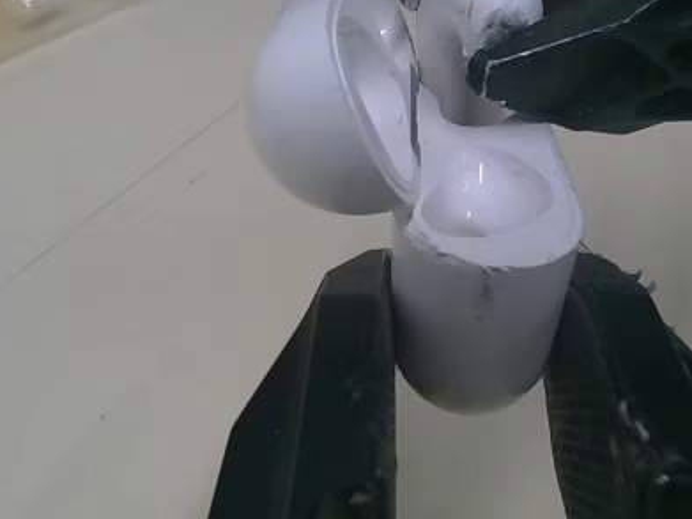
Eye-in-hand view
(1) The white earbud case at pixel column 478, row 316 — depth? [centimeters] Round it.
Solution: 7
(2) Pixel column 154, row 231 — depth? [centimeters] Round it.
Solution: 28
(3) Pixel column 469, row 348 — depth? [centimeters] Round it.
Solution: 7
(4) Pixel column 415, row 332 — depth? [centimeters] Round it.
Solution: 8
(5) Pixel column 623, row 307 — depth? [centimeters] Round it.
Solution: 7
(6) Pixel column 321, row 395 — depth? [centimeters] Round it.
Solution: 6
